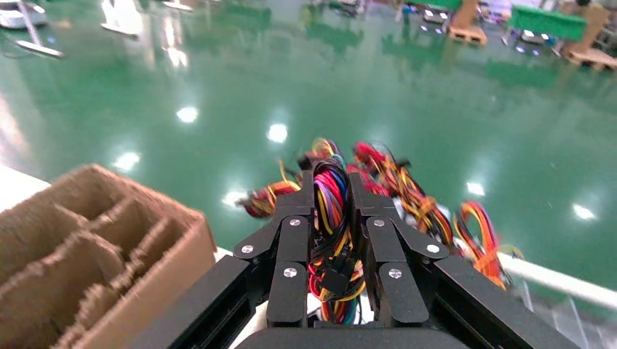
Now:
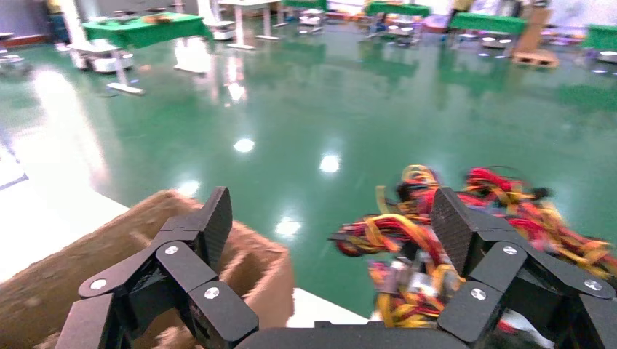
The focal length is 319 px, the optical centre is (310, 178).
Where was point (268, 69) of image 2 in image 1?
[210, 33]
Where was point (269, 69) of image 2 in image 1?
[211, 33]
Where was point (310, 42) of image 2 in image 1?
[254, 6]
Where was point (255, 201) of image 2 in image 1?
[198, 173]
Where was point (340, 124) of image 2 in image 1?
[285, 94]
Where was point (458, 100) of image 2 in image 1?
[400, 72]
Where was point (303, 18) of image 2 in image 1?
out of view
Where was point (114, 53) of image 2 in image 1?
[20, 4]
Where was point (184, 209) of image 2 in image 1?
[109, 183]
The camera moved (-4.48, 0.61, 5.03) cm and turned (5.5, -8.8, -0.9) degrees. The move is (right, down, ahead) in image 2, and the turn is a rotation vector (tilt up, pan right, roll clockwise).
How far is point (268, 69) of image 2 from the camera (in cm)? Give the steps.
Match in image 1: (210, 33)
Lens distortion: small
Corrected for the turn = (210, 33) rotated by (-5.5, 8.8, 0.9) degrees = (266, 72)
Parallax in y = 72 − 69 = 3 px, too small to triangulate
Estimated depth ≈ 392.6 cm
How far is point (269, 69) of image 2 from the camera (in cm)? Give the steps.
Match in image 1: (211, 33)
Lens distortion: small
Corrected for the turn = (211, 33) rotated by (-5.5, 8.8, 0.9) degrees = (267, 72)
Parallax in y = 72 − 69 = 3 px, too small to triangulate
Estimated depth ≈ 392.5 cm
